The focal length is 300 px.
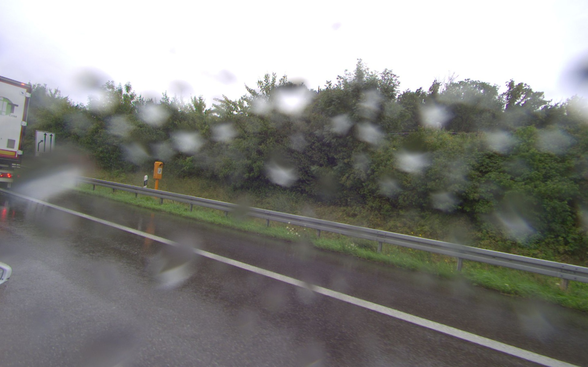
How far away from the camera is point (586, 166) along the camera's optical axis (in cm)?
981

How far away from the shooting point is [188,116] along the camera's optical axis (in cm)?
2045

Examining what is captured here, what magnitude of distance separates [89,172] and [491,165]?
27579 mm

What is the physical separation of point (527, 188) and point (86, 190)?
19.5m

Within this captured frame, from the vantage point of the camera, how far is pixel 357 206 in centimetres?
1292

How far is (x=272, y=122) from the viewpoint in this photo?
52.7 feet

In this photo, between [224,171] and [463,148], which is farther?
[224,171]

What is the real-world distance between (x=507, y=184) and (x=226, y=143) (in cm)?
1348

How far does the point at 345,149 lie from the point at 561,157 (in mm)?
8131

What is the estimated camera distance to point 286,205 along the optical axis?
14.2 metres

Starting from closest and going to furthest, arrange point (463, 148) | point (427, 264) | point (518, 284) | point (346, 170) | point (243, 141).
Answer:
point (518, 284)
point (427, 264)
point (463, 148)
point (346, 170)
point (243, 141)

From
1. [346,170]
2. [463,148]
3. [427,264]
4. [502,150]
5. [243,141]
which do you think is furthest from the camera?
[243,141]

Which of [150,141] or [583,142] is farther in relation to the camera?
[150,141]

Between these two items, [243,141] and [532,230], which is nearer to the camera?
[532,230]

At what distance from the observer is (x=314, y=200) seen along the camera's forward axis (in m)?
14.1

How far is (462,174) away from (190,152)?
1579 cm

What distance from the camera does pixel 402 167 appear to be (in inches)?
458

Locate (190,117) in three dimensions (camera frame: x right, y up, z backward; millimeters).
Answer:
(-6814, 4661, -19711)

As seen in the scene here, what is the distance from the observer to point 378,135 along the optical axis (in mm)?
12839

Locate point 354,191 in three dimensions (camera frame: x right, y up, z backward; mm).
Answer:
(2562, 18, -13188)

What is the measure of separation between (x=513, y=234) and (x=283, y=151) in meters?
9.64

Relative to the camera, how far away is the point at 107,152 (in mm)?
23413

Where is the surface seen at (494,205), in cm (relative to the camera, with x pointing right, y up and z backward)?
(657, -45, -996)
